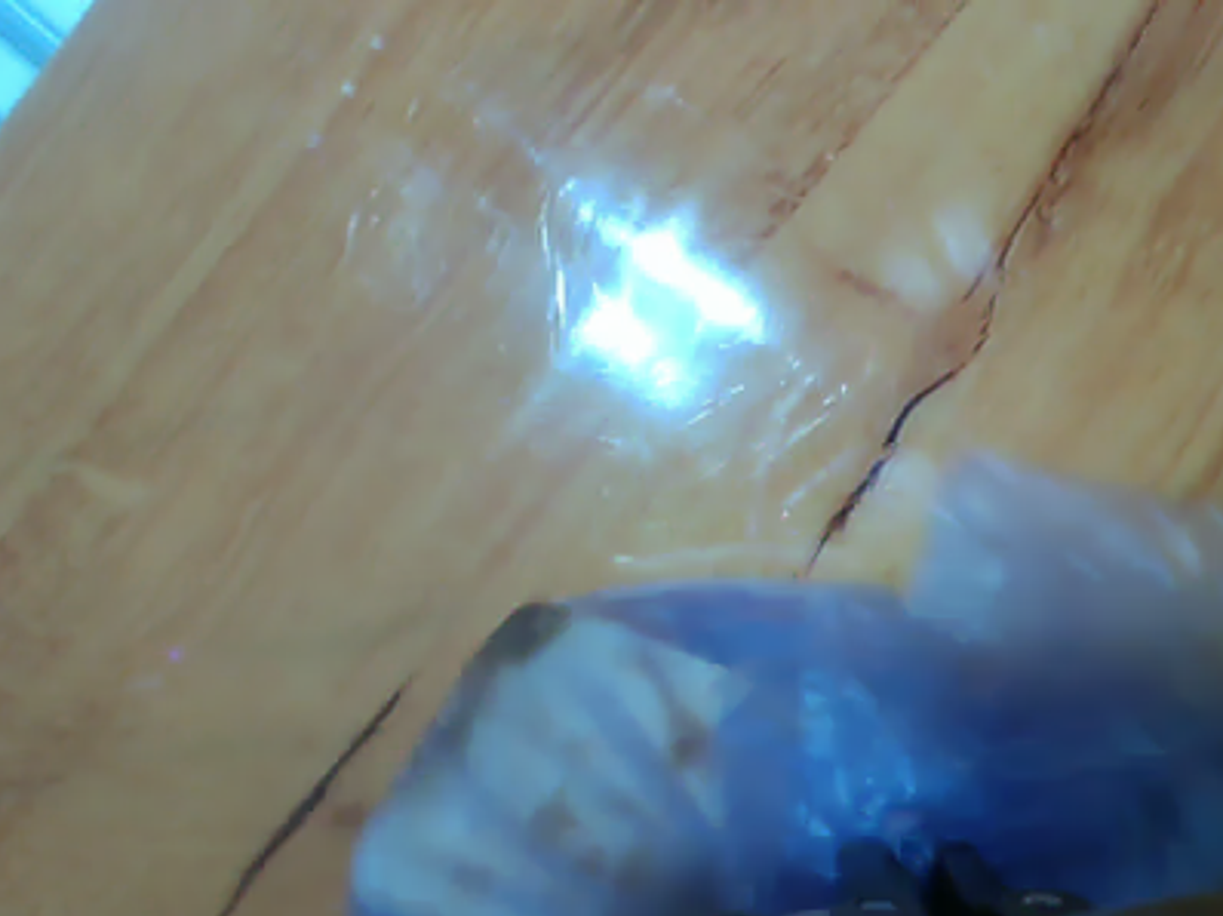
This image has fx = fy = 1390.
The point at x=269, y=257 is zero centimetres above the table.
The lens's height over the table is thirty-four centimetres.
